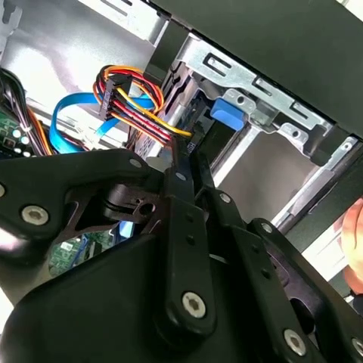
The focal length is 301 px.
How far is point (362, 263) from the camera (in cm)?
37.7
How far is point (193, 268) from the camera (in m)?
0.077
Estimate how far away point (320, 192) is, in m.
0.159
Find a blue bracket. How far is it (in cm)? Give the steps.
Pixel: (228, 113)
Edge pixels: (212, 106), (244, 122)
Size in pixels = √((244 - 212)² + (122 - 106)²) = 36 px
True size ≈ 1.8 cm
Distance from the camera = focal length · true size / size in pixels = 301 · 1.8 / 36 = 15.1 cm
